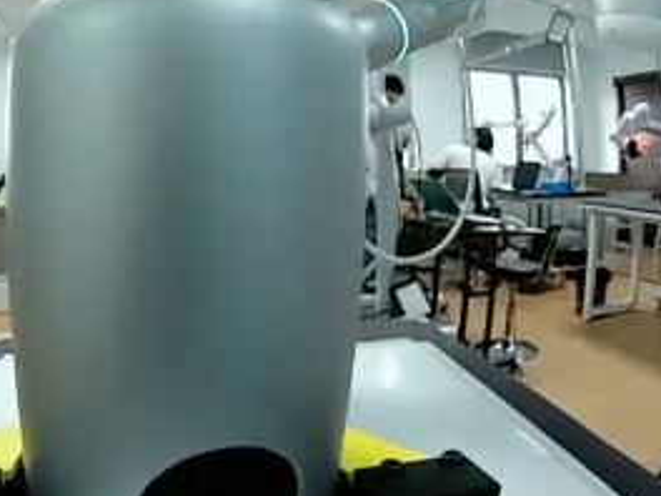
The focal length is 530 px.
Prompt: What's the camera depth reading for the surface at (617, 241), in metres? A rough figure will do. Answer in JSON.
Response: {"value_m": 5.5}

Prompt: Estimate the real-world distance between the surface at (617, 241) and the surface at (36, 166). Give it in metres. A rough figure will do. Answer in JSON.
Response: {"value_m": 6.4}

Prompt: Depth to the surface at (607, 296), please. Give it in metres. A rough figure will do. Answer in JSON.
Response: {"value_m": 3.6}

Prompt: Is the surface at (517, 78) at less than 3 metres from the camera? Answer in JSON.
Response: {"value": false}

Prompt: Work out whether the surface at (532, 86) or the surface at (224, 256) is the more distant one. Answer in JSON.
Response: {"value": "surface at (532, 86)"}

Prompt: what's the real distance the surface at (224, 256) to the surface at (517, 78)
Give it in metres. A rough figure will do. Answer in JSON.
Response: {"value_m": 6.3}

